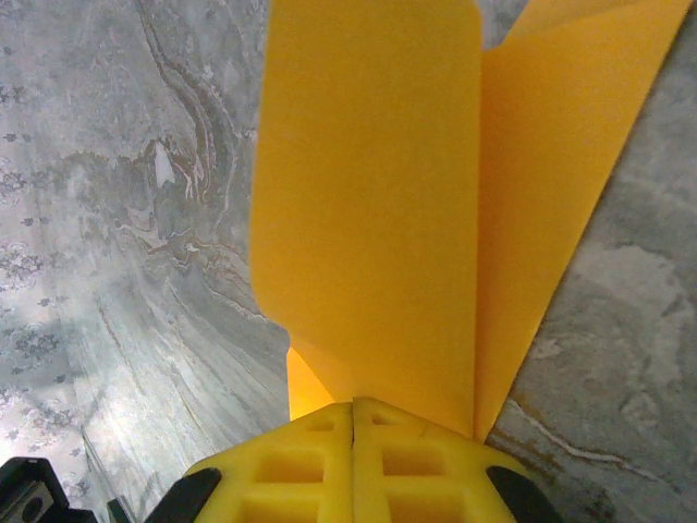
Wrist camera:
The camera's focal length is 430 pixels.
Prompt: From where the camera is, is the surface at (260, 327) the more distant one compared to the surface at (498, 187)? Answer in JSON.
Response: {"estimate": true}

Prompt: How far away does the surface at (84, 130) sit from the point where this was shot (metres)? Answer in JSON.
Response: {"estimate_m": 0.268}

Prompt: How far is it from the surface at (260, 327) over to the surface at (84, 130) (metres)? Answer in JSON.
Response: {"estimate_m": 0.224}

